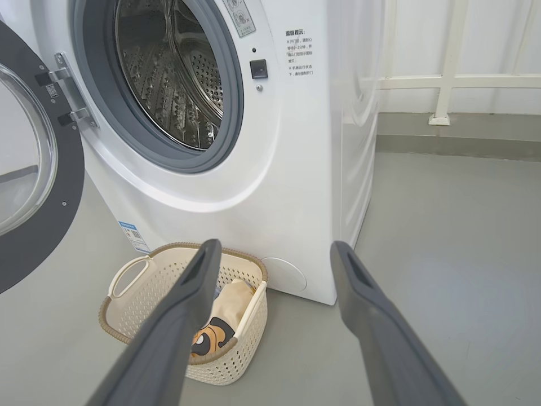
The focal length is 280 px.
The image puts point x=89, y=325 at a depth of 62.3 centimetres.
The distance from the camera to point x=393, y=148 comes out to 107.6 centimetres.
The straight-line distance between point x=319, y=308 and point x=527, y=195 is 69.1 centimetres.
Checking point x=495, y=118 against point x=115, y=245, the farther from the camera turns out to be point x=495, y=118.
